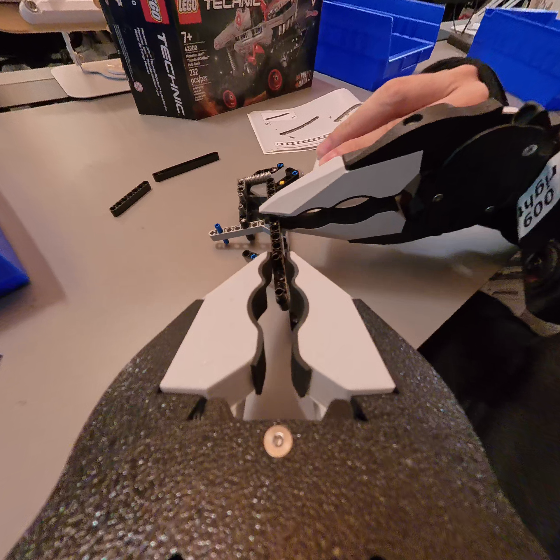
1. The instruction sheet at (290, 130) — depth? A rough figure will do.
That's 0.36 m.
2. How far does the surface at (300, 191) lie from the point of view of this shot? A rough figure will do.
0.15 m.
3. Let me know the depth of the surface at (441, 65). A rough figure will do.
Estimated at 0.15 m.
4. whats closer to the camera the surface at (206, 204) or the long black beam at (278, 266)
The long black beam at (278, 266).
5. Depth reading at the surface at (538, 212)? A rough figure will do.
0.12 m, roughly.
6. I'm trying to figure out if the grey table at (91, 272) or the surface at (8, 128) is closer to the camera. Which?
The grey table at (91, 272) is closest.
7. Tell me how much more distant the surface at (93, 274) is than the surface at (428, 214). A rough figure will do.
The surface at (93, 274) sits 0.04 m further back.
